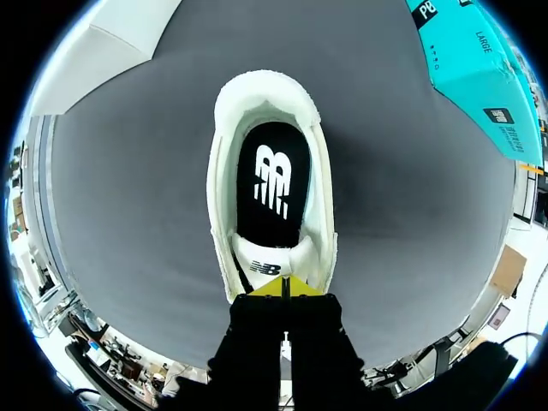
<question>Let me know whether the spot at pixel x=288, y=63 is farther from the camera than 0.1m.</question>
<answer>Yes</answer>
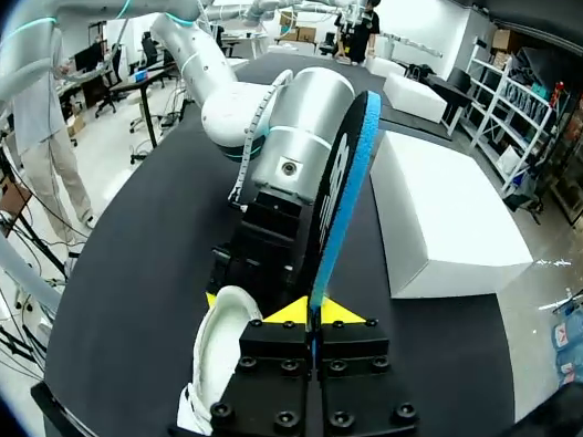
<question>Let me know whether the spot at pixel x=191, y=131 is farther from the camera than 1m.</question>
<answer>No</answer>
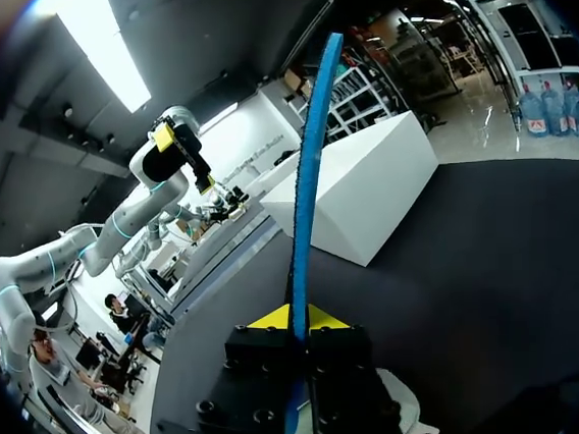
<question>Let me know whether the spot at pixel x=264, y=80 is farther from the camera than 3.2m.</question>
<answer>Yes</answer>
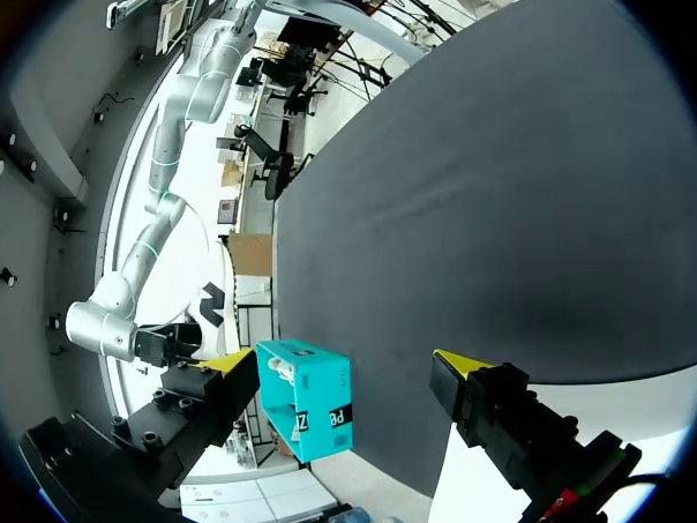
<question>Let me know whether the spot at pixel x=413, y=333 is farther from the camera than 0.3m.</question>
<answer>Yes</answer>
